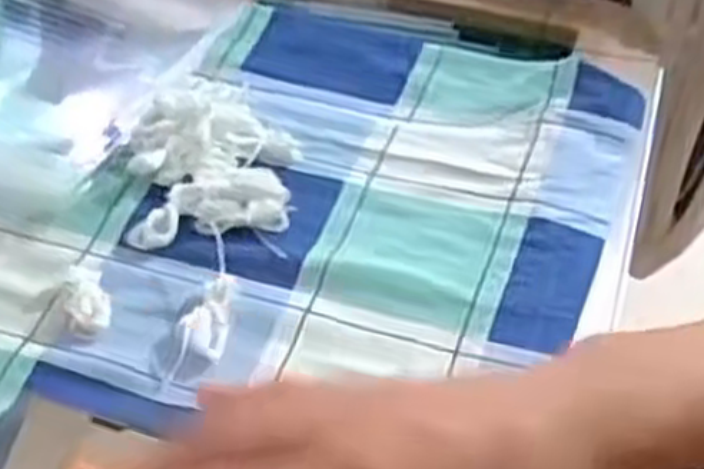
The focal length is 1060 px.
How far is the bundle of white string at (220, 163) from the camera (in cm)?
51.2
